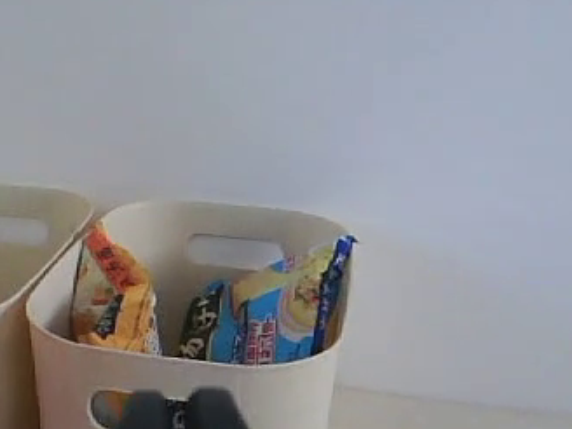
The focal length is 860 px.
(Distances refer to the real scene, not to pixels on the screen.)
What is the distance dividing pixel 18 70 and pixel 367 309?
323mm

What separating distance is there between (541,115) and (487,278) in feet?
0.406

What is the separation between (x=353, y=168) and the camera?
631mm

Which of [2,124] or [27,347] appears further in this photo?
[2,124]

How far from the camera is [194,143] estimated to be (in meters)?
0.640

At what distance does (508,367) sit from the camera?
67.1cm

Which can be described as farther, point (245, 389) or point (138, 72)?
point (138, 72)

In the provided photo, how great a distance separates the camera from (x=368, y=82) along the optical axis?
0.608 m

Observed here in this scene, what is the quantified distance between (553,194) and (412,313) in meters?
0.132

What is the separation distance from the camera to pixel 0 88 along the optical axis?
64.4 centimetres

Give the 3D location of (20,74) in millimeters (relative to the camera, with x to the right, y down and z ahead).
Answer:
(-202, -107, 638)

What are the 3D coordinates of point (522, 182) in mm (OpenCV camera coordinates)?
(162, -22, 620)

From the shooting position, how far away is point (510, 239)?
2.085 ft

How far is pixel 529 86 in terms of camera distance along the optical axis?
0.596 m

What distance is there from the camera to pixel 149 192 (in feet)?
2.161

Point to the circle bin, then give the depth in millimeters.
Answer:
[304, 415], 443 millimeters

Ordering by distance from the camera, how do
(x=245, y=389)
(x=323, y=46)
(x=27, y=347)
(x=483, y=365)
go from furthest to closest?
(x=483, y=365), (x=323, y=46), (x=27, y=347), (x=245, y=389)

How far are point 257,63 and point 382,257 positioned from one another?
0.171 meters
